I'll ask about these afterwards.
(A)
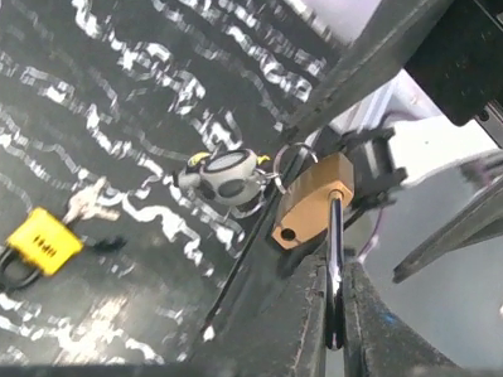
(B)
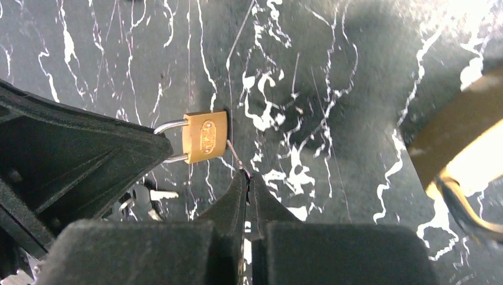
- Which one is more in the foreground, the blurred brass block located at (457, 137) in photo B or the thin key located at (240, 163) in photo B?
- the blurred brass block
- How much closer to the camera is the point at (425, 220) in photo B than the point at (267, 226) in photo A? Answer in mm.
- 463 mm
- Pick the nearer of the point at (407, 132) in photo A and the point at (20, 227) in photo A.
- the point at (20, 227) in photo A
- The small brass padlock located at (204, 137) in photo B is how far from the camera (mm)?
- 185 mm
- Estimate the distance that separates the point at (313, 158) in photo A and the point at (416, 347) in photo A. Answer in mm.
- 622 mm
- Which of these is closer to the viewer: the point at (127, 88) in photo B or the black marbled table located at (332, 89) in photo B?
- the black marbled table located at (332, 89) in photo B
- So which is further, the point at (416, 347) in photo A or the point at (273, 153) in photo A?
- the point at (273, 153) in photo A
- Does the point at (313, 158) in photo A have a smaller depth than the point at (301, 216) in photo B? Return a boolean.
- false
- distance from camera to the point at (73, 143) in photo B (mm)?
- 121 mm
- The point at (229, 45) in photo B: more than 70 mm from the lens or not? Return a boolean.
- true
